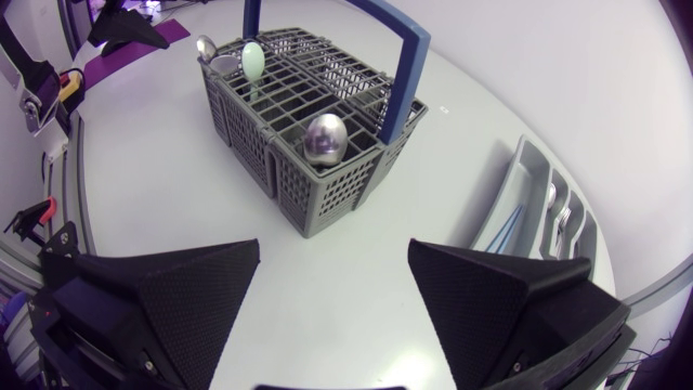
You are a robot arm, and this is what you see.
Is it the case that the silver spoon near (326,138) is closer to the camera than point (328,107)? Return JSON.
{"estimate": true}

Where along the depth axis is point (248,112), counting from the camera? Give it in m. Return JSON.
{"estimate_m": 0.181}

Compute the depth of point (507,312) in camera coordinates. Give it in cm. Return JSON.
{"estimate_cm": 4.2}

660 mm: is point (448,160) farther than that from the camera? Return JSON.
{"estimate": false}

